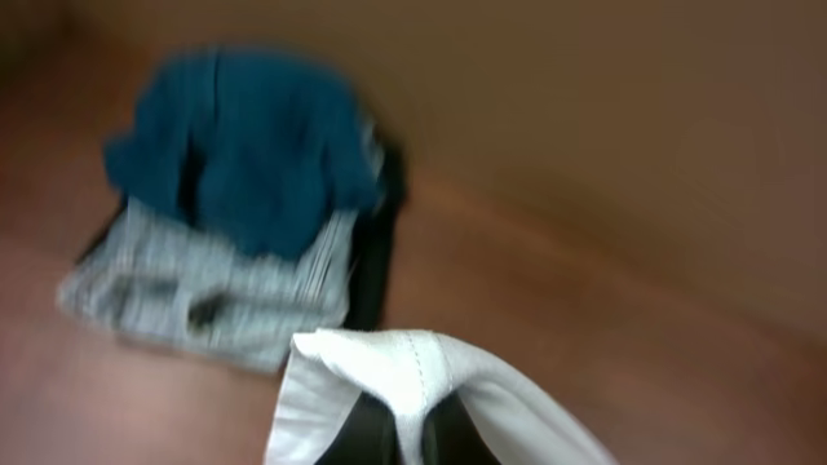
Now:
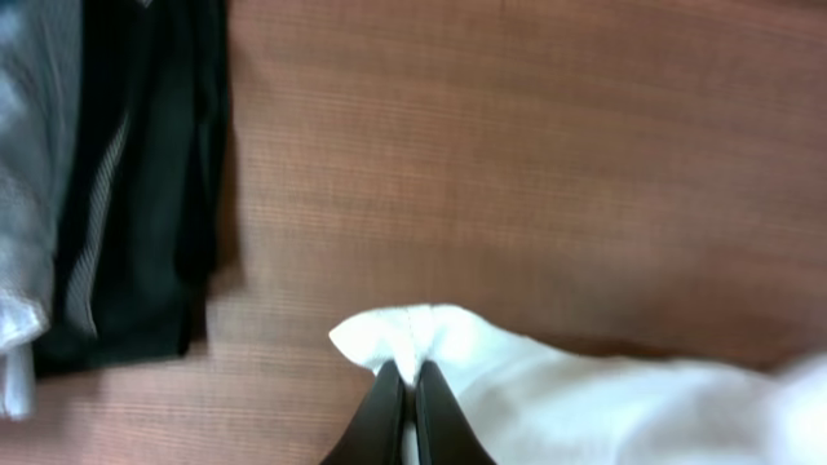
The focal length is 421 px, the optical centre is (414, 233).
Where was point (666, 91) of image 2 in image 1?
[581, 298]
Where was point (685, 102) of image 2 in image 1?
[590, 306]
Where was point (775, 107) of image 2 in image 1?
[632, 318]
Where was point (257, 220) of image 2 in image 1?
[393, 311]
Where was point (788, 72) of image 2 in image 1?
[639, 304]
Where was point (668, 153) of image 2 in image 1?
[579, 327]
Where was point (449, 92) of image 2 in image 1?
[484, 276]
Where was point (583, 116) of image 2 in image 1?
[542, 301]
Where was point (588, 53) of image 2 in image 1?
[548, 273]
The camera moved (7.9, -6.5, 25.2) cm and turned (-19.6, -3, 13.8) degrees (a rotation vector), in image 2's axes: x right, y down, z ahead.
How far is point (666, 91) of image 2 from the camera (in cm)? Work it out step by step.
Same point in image 1: (581, 298)
Lens distortion: small
With the camera's turn undone = (581, 298) rotated by (19.6, 3, -13.8) degrees = (605, 107)
Parallax in x = 605 - 666 = -61 px
Pixels from centre = 605 - 414 = 191 px
Depth = (focal length * move right - pixels from centre * move ahead) / parallax = (421 * 7.9 - 191 * 25.2) / (-61) = (3325.9 - 4813.2) / (-61) = -1487.3 / (-61) = 24.4 cm
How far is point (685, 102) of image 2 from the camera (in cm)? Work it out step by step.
Same point in image 1: (590, 306)
Lens distortion: small
With the camera's turn undone = (590, 306) rotated by (19.6, 3, -13.8) degrees = (615, 113)
Parallax in x = 615 - 685 = -70 px
Pixels from centre = 615 - 414 = 201 px
Depth = (focal length * move right - pixels from centre * move ahead) / parallax = (421 * 7.9 - 201 * 25.2) / (-70) = (3325.9 - 5065.2) / (-70) = -1739.3 / (-70) = 24.8 cm
